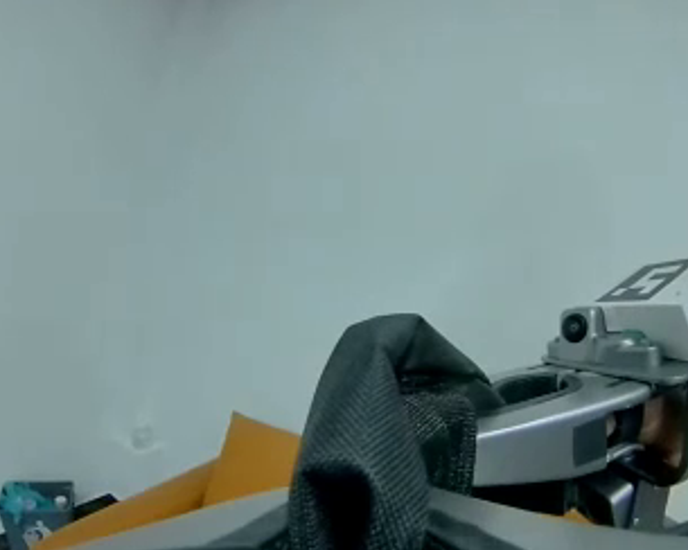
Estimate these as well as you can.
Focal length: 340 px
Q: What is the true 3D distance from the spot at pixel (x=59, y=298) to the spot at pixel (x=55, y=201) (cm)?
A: 31.4 centimetres.
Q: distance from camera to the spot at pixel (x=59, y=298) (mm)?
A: 924 millimetres.
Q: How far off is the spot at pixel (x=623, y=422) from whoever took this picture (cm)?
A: 12.5 centimetres.
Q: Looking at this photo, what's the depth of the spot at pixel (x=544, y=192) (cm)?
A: 71.5 centimetres.
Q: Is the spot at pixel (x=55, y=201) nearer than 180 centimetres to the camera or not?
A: Yes.
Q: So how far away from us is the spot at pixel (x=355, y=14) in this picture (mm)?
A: 970 millimetres.
